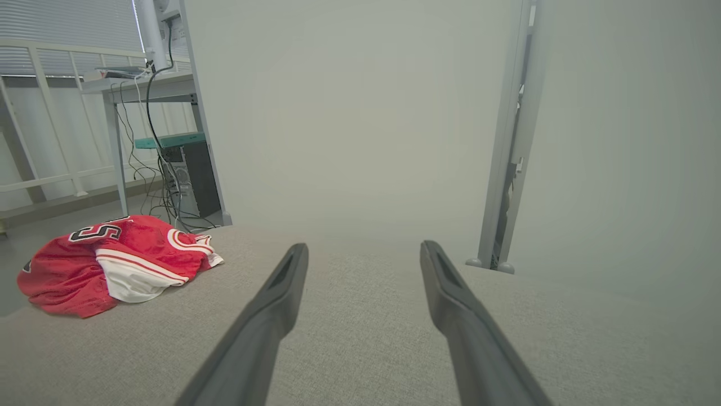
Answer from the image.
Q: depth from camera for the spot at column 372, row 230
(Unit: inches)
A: Roughly 32.3 inches.
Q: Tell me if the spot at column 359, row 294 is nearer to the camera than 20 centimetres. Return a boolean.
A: False
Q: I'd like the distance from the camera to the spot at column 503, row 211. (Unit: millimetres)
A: Depth: 656 millimetres.
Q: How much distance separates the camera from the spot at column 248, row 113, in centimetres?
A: Approximately 90.6 centimetres.
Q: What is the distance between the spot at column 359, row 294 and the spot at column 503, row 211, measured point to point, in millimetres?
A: approx 465 millimetres
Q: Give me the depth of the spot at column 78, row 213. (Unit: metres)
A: Its depth is about 1.859 metres.
